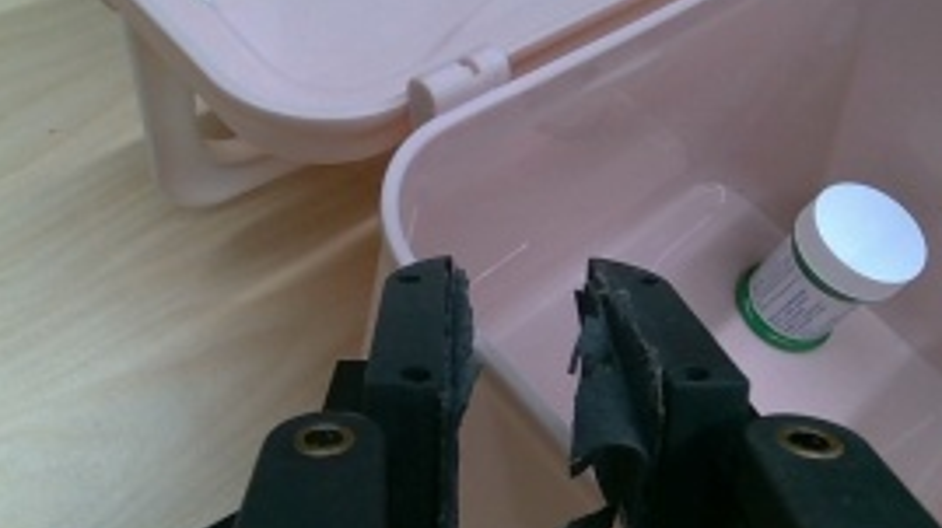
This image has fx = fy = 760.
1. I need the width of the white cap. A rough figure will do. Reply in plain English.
I'd put it at 4 cm.
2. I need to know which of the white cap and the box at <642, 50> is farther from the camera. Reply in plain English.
Looks like the white cap.
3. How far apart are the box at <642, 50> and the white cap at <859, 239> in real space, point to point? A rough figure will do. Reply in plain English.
About 12 cm, straight-line.
